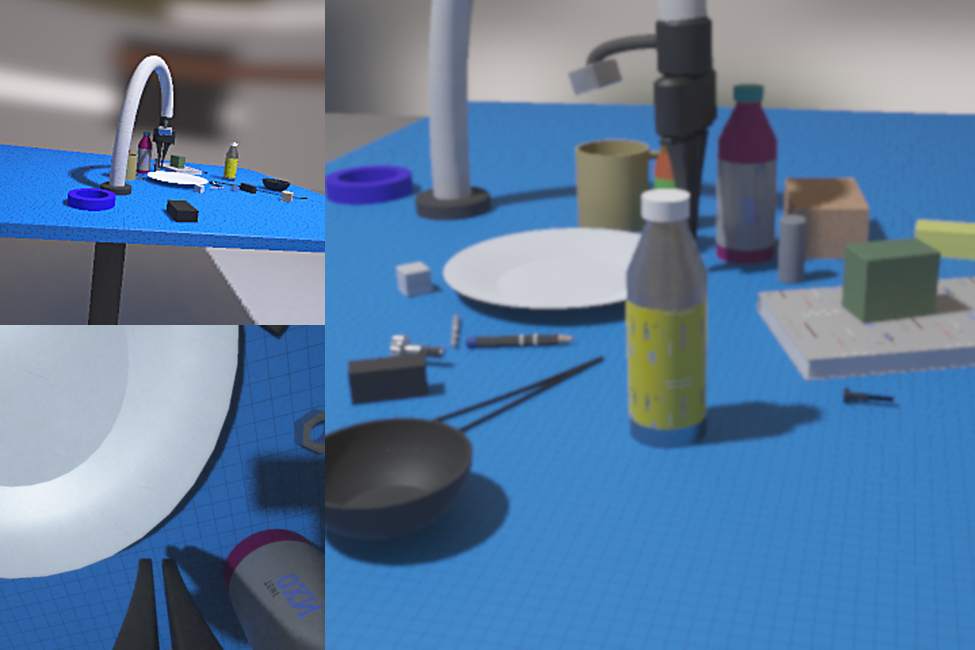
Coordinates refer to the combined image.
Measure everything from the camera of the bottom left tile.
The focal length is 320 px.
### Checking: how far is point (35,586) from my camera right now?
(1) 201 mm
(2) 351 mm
1

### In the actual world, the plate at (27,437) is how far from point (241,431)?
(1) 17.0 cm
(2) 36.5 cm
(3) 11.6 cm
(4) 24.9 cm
3

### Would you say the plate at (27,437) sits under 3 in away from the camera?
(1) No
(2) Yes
1

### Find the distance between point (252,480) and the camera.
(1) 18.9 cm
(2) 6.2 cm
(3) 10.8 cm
1

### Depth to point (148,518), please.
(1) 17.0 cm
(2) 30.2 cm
1

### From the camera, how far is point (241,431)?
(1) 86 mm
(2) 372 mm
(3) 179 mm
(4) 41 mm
3

